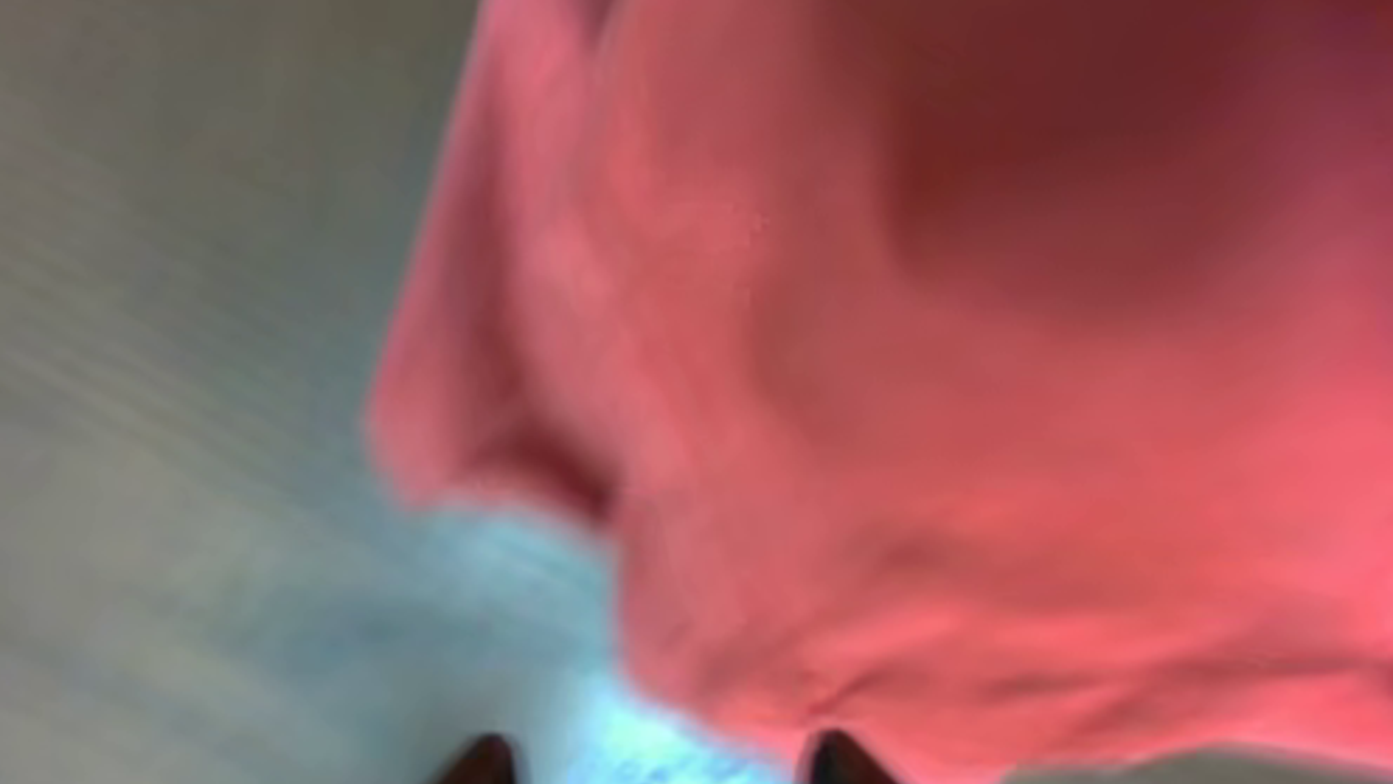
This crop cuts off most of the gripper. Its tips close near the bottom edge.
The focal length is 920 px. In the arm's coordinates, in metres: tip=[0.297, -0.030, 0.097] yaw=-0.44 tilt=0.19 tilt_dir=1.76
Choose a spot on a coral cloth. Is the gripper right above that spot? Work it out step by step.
Coral cloth: pixel (1091, 361)
Spot straight below the gripper: (710, 492)
Gap right in the picture ≈ 0.062 m
Gap up in the picture ≈ 0.032 m
Picture right, in the arm's axes = (cos(yaw), sin(yaw)) = (cos(-0.44), sin(-0.44)) = (0.905, -0.426)
Picture up, in the arm's axes = (-sin(yaw), cos(yaw)) = (0.426, 0.905)
Move = gap right × picture right + gap up × picture up = 0.062 × (0.905, -0.426) + 0.032 × (0.426, 0.905) = (0.070, 0.003) m
New position = tip + move = (0.297, -0.030) + (0.070, 0.003) = (0.367, -0.027) m
Length of the move = √(0.070² + 0.003²) = 0.070 m
Lined up (within 0.02 m)? 0.070 ≥ 0.02, so no
